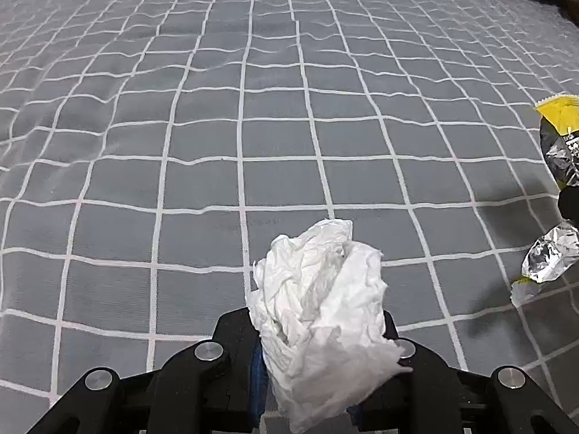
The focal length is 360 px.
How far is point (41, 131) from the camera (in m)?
0.215
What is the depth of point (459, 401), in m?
0.064
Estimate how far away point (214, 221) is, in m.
0.194
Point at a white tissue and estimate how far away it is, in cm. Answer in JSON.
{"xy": [317, 306], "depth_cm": 8.3}
